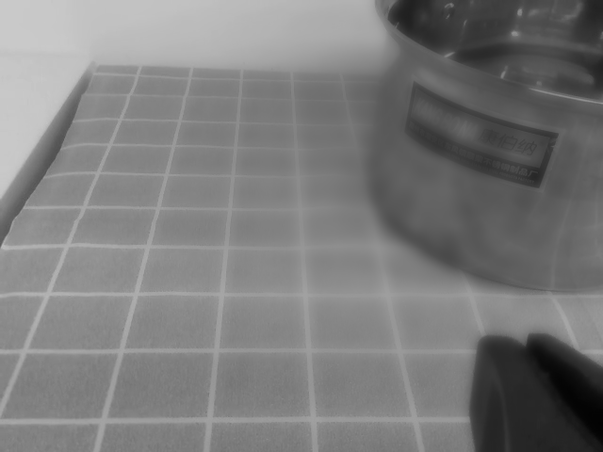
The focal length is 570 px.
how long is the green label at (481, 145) Approximately 8.4 cm.
